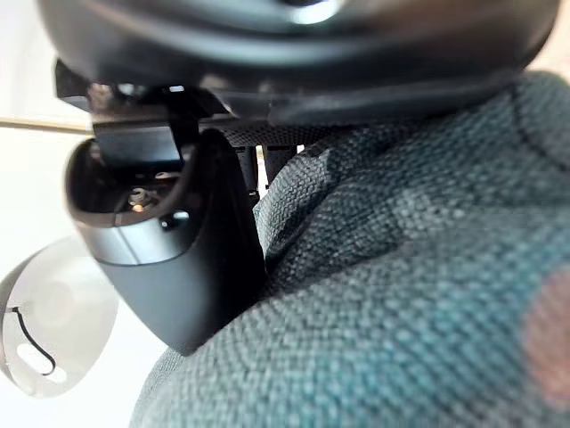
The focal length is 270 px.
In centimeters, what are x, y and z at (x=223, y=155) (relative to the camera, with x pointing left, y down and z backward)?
(1.5, -1.4, -6.1)

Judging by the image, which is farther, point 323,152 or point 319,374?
point 323,152

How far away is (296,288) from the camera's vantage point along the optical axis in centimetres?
6.1

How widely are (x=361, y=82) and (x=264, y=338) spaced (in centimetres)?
5.3

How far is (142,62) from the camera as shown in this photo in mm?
44

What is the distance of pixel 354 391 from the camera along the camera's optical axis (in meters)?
0.046

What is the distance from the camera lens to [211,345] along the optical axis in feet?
0.199

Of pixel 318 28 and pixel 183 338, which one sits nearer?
pixel 318 28

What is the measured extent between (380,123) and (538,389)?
5.7 cm

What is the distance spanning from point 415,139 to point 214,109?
0.153ft

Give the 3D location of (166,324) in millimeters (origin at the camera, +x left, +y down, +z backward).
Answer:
(30, 26, -65)

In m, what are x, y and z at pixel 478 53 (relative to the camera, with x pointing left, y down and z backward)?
(-0.032, -0.028, -0.046)

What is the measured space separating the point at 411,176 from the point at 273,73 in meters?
0.034

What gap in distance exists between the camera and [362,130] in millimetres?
67

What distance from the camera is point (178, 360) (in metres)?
0.074

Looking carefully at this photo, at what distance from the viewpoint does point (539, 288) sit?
4.0 centimetres

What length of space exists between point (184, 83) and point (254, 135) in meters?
0.031

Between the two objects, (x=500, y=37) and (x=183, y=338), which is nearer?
(x=500, y=37)

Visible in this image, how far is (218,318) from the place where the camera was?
0.066 metres

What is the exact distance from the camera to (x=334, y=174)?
0.225 feet

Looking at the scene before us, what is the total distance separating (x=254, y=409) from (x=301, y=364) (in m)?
0.012
